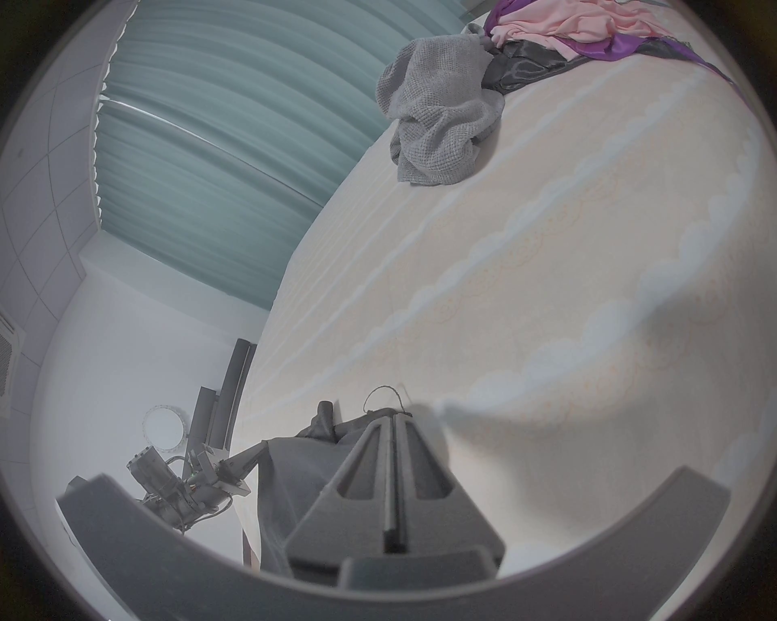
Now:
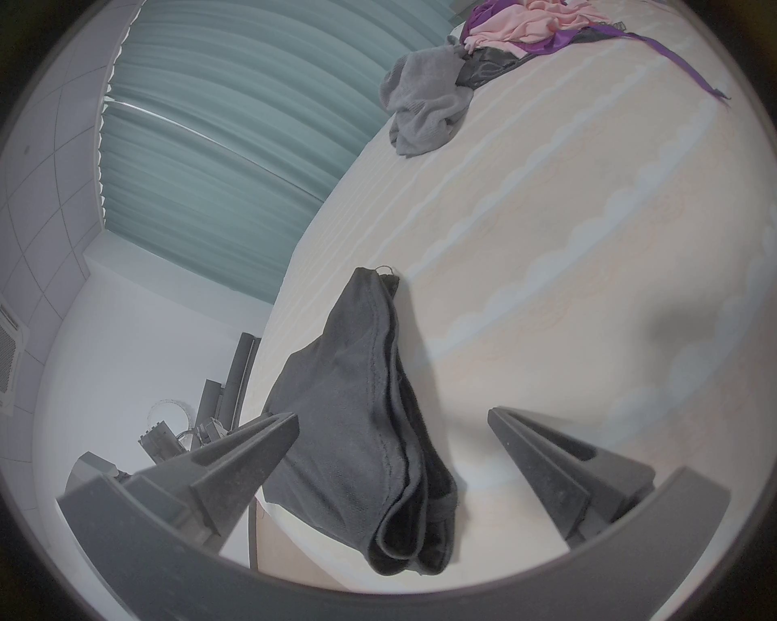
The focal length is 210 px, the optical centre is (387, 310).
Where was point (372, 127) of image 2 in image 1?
[376, 130]
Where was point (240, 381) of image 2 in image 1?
[235, 389]
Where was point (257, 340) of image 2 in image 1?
[253, 346]
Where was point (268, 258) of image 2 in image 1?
[265, 264]
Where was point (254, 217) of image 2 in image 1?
[250, 223]
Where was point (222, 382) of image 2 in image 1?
[217, 389]
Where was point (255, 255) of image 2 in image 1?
[252, 261]
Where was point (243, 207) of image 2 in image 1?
[239, 212]
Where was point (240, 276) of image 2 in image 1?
[236, 281]
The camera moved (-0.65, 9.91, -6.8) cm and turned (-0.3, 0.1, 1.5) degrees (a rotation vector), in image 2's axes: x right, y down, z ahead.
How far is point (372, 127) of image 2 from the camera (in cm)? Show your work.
In image 1: (376, 130)
Lens distortion: too large to triangulate
Estimated depth ≈ 109.6 cm
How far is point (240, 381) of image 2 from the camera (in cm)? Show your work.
In image 1: (235, 389)
Lens distortion: too large to triangulate
Estimated depth ≈ 189.3 cm
